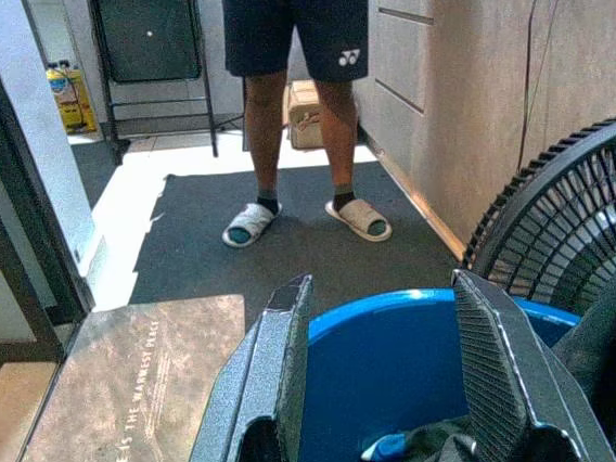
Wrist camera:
The 3D distance between point (x=297, y=358) and point (x=295, y=264) comes to 1.14 m.
Point (x=297, y=358) is at a depth of 0.08 m.
Measured from the camera, the closer of point (x=261, y=194) and point (x=291, y=31) is point (x=291, y=31).
The distance from the camera to point (x=372, y=203) comes out to 1.52 m.
